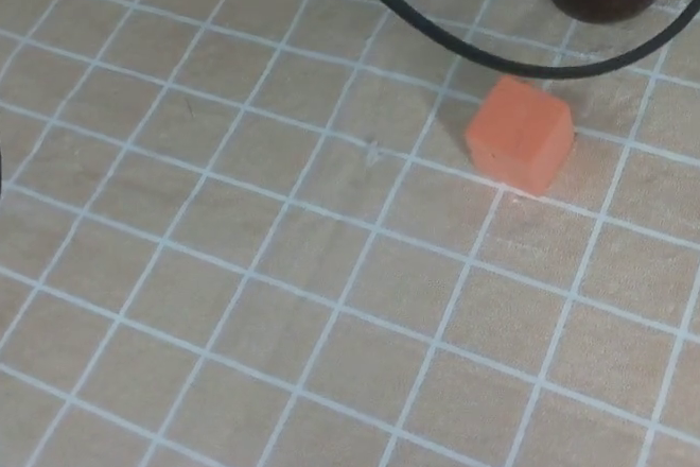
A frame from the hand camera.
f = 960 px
The orange cube measures 4.8 cm across.
The camera depth at the orange cube is 42.3 cm.
